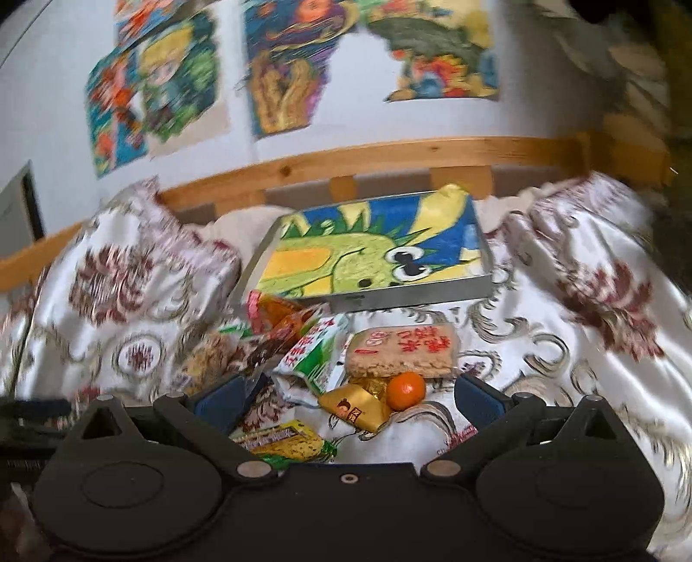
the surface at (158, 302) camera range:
40.9 cm
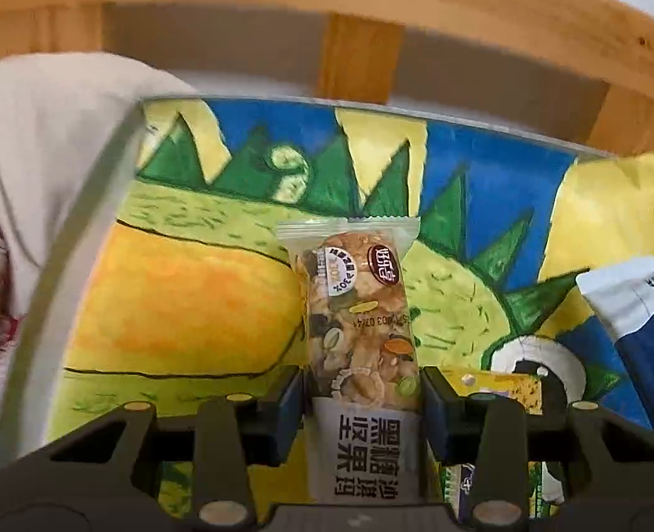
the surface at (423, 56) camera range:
25.7 cm
